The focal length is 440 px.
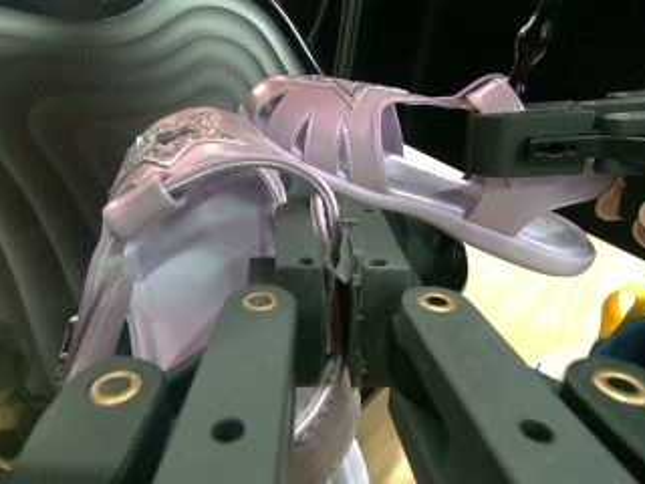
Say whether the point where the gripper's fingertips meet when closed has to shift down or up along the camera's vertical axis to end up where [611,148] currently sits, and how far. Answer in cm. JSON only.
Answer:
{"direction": "up", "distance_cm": 2.7}

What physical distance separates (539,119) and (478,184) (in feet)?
0.114

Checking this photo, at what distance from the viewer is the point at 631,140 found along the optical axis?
15.1 cm

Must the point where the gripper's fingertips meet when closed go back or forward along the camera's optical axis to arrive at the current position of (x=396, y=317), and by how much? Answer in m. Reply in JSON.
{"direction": "back", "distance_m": 0.025}

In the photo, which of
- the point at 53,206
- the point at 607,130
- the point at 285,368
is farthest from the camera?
the point at 53,206

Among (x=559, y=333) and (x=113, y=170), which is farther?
(x=559, y=333)

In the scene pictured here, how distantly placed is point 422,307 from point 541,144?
0.109 meters

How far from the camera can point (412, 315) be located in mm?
75

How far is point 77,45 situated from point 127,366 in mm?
246

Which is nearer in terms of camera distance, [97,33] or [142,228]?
[142,228]

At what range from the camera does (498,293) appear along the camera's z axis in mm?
420

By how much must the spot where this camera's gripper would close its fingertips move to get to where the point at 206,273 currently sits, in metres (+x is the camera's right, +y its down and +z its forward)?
(-0.035, 0.015, 0.031)

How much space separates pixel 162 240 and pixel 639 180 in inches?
7.29

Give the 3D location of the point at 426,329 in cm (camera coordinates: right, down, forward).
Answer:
(1.7, 1.4, 7.2)

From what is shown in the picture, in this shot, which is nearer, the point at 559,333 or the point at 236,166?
the point at 236,166

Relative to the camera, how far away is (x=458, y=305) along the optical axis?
7.9 centimetres

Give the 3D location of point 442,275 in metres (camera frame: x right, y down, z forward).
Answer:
(0.072, 0.020, 0.269)

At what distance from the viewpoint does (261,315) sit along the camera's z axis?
0.245 ft

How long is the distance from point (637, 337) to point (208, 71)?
0.304 m

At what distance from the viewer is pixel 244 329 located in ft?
0.232

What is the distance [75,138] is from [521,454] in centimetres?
24.0

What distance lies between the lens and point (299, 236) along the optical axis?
100mm

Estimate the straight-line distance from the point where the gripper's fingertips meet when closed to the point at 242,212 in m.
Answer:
0.046

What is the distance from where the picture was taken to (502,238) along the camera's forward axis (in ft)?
0.644

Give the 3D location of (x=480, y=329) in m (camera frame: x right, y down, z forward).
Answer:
(0.025, 0.014, 0.072)

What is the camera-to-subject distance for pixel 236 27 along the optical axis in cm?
30.8

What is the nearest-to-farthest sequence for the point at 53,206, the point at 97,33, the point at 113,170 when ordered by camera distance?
the point at 53,206, the point at 113,170, the point at 97,33
